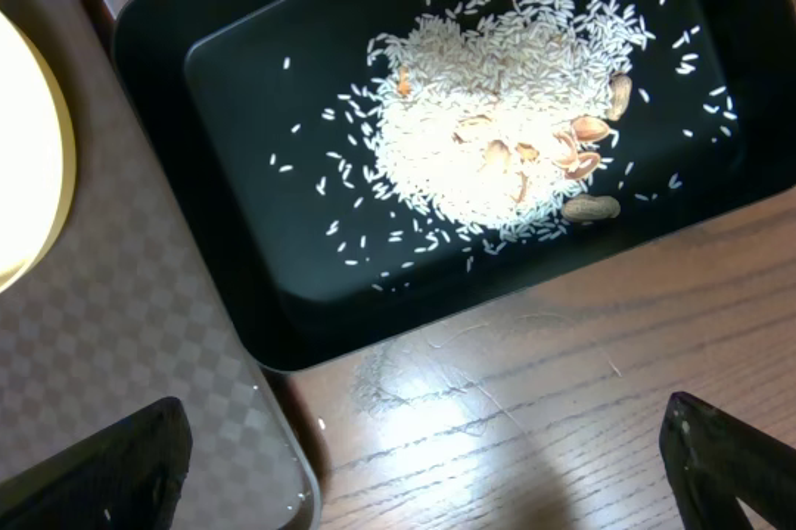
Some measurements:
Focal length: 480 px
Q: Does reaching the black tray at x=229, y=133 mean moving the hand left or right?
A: Left, no doubt.
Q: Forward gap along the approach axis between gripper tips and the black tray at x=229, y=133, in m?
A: It's 0.19 m.
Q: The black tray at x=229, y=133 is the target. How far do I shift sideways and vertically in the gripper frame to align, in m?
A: The gripper should go 0.10 m to the left and 0.03 m up.
